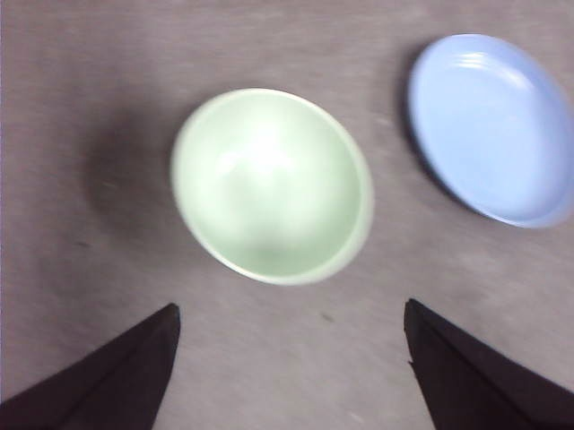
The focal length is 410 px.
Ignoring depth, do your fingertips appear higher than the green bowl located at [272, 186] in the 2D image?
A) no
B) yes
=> A)
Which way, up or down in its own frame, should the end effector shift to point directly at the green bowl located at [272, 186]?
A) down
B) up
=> A)
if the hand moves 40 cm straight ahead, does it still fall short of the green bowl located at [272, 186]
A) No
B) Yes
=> A)
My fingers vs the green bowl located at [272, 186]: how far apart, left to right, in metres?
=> left by 0.018 m
